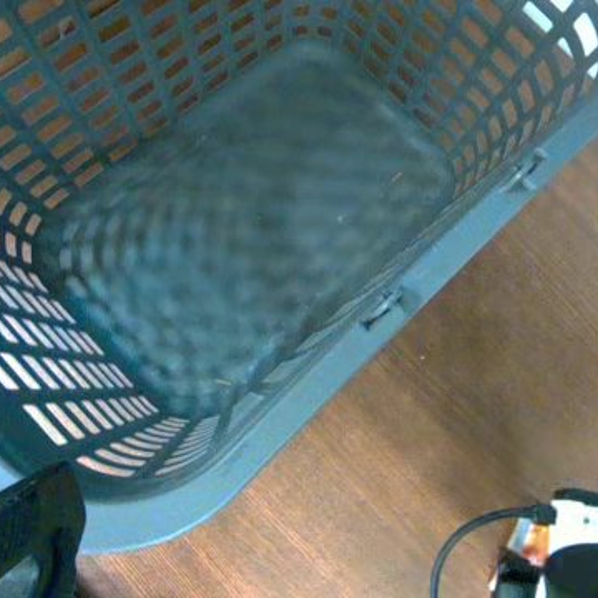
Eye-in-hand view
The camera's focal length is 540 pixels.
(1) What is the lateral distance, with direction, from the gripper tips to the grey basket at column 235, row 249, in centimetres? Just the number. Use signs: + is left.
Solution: 10.9
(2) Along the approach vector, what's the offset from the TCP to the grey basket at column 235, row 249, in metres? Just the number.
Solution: 0.401
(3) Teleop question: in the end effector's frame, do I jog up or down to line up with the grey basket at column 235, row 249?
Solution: down
